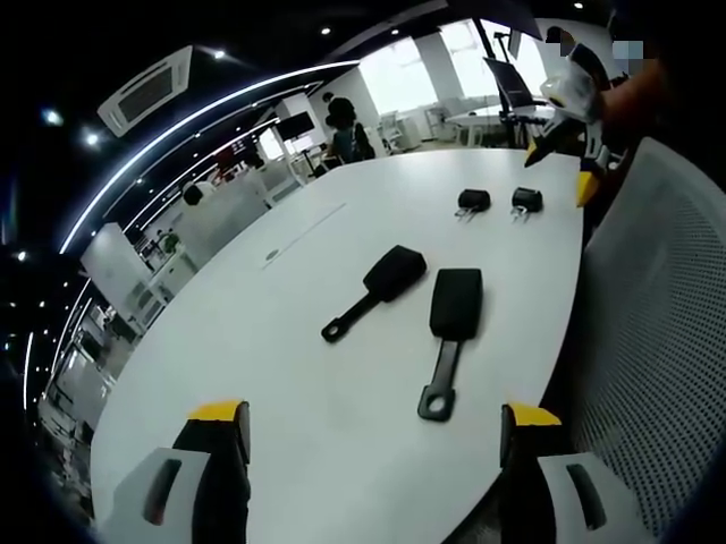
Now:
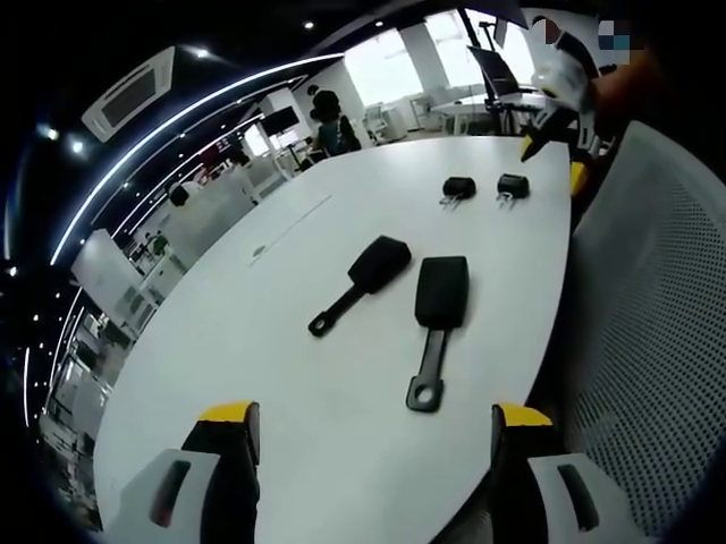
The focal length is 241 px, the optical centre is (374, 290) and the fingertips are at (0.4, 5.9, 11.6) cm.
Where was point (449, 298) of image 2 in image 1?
[463, 309]
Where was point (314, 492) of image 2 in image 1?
[319, 496]
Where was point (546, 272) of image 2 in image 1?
[558, 286]
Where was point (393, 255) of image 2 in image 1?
[408, 265]
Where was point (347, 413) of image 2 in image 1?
[357, 419]
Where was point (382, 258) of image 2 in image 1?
[398, 268]
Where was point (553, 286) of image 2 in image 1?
[564, 299]
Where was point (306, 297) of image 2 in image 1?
[319, 301]
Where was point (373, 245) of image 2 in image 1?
[389, 254]
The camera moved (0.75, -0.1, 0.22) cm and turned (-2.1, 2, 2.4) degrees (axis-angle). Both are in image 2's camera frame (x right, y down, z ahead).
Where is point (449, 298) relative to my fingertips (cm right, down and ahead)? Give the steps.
Same point in image 1: (463, 309)
Lens distortion: small
Corrected for the turn = (463, 309) rotated by (2.1, -2, -2.4) degrees = (454, 296)
Disparity in x = 454 - 449 = 5 px, too small to triangulate
Depth by eye ≈ 21.3 cm
Right of the camera ≈ 6.8 cm
Down from the camera ≈ 0.8 cm
From the fingertips = (right, down, depth) - fingertips = (6.8, 0.8, 21.3) - (0.4, 5.9, 11.6) = (6.4, -5.1, 9.7) cm
Between the fingers? no
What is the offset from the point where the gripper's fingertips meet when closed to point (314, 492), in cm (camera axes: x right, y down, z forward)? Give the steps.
Same point in image 1: (319, 496)
Lens distortion: too large to triangulate
Depth by eye ≈ 15.2 cm
Right of the camera ≈ -5.3 cm
Down from the camera ≈ 17.9 cm
From the fingertips = (right, down, depth) - fingertips = (-5.3, 17.9, 15.2) - (0.4, 5.9, 11.6) = (-5.7, 12.0, 3.6) cm
Between the fingers? no
